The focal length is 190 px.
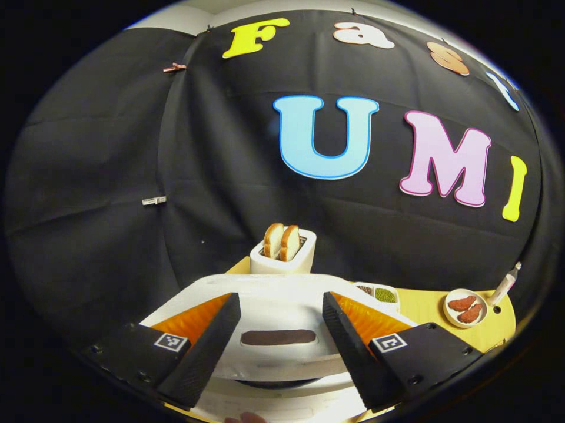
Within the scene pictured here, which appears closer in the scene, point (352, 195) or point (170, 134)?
point (352, 195)

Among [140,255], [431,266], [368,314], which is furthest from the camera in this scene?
[140,255]

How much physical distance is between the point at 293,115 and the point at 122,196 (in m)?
0.715

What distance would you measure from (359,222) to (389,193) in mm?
143

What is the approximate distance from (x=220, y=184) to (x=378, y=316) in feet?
2.203

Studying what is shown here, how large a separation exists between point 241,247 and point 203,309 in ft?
2.071

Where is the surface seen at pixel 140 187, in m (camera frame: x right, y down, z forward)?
(-0.582, -0.118, 0.607)

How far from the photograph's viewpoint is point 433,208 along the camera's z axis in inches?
18.27

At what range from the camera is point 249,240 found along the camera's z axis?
2.306 feet

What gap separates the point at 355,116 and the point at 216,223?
66.9 centimetres

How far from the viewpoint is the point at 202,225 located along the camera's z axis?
2.432 ft

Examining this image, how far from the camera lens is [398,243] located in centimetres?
53.8

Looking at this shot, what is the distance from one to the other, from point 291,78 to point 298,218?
55.6cm

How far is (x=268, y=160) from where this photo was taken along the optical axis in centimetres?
59.8

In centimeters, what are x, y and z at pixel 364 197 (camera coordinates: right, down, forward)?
(25.0, -4.9, 53.9)

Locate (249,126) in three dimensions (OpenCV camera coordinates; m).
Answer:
(-0.112, -0.332, 0.578)

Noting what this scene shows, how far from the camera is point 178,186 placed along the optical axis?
0.713m

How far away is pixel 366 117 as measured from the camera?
0.459 metres

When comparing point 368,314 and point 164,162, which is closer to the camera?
point 368,314

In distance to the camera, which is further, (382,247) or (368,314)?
(382,247)

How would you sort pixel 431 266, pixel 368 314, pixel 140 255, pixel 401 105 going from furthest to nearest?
pixel 140 255 > pixel 431 266 > pixel 401 105 > pixel 368 314

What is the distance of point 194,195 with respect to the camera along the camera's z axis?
0.709 meters

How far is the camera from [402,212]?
1.671 ft
